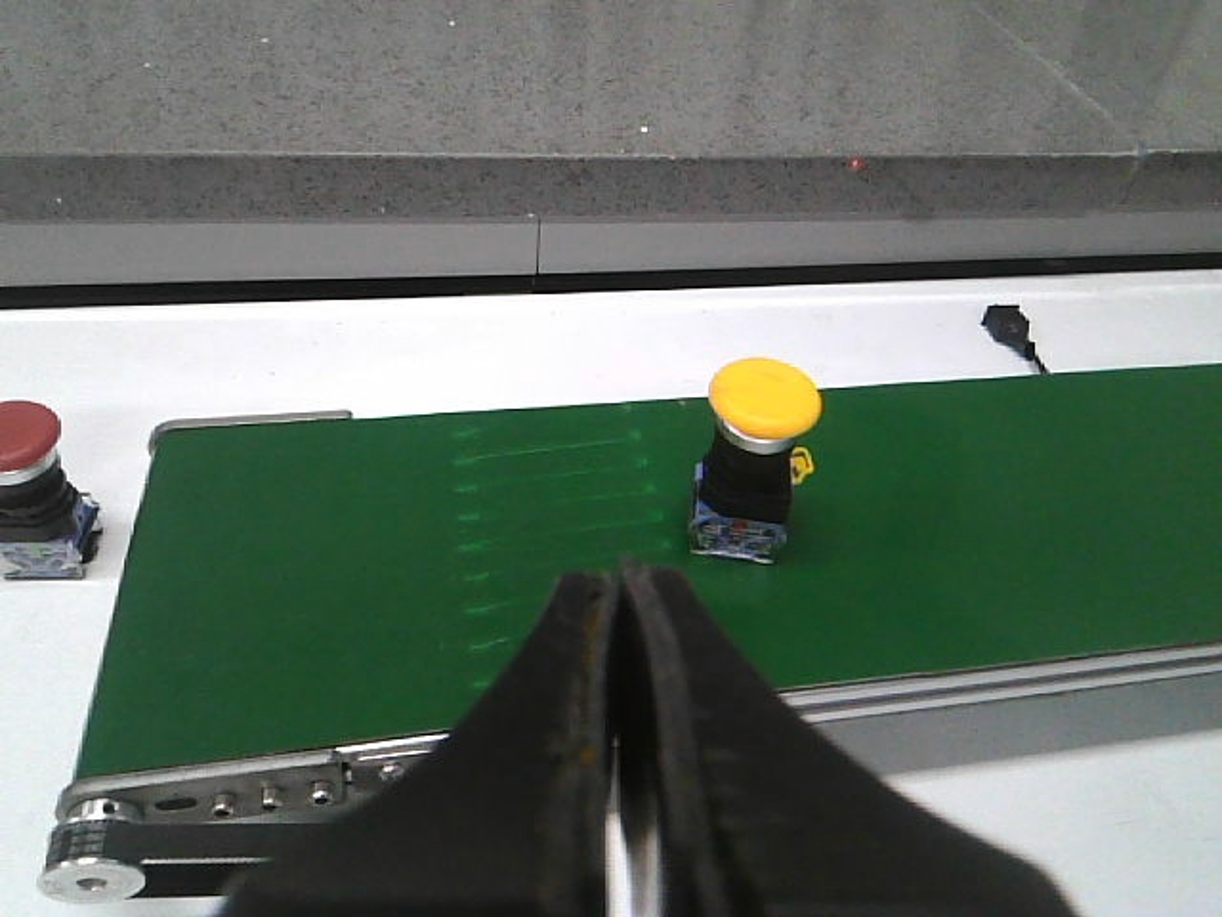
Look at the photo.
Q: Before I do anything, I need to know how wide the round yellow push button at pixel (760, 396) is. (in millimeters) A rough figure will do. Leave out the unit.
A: 37
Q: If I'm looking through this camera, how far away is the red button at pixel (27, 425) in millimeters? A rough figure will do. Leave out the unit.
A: 374
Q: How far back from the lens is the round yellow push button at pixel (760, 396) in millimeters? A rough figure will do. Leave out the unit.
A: 323
